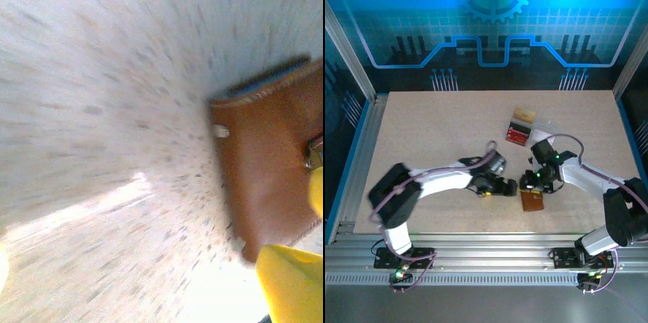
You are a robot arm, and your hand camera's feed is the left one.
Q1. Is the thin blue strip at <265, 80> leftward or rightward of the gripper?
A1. Right

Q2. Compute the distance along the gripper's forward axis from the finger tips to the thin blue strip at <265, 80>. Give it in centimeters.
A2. 7.8 centimeters

